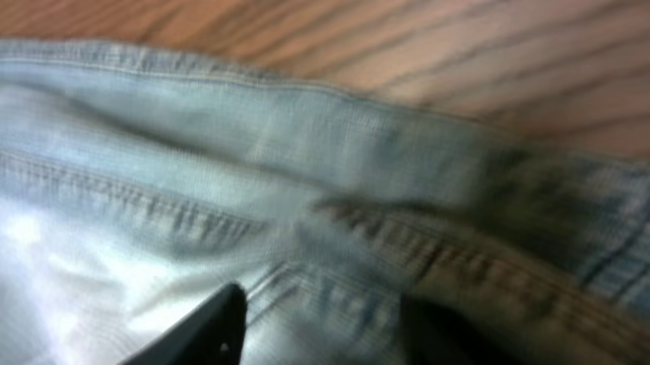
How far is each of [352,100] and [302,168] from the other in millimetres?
30

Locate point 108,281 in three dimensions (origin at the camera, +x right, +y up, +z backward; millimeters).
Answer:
(-105, -49, -160)

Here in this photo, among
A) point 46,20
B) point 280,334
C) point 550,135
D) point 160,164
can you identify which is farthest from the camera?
point 46,20

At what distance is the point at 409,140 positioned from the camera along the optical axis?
0.345 feet

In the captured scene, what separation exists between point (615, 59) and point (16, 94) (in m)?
0.248

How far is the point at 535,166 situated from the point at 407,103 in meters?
0.040

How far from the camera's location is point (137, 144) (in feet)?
0.461

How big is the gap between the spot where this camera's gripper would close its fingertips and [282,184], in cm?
4.4

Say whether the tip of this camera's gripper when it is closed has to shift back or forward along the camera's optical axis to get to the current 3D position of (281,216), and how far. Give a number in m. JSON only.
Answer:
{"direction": "forward", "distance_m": 0.022}

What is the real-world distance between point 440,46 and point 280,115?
0.057m

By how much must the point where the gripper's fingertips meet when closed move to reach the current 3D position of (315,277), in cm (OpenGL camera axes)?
(-0.2, 0.3, -1.4)

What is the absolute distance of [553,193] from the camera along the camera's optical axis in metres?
0.085

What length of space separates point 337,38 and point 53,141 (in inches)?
5.77

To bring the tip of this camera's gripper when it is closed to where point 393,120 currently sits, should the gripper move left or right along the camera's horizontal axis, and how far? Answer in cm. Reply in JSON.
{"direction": "right", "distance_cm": 2.3}

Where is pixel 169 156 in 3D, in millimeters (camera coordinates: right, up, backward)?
(-63, 10, -135)

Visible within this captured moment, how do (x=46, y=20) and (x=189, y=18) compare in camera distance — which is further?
(x=46, y=20)

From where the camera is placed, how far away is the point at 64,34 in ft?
0.507

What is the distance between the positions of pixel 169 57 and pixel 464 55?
11.1 cm

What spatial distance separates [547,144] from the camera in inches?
3.62

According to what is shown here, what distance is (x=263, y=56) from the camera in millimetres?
119

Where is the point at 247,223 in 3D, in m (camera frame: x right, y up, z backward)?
(-0.027, -0.016, -0.121)

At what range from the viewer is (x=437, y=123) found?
102mm

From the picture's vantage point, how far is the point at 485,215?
0.092 m

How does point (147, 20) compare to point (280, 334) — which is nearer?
point (280, 334)

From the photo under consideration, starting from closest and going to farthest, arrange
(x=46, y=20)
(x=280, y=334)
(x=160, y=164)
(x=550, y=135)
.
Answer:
1. (x=550, y=135)
2. (x=280, y=334)
3. (x=160, y=164)
4. (x=46, y=20)

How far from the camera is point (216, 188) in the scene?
0.416 ft

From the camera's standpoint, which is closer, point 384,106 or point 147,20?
point 384,106
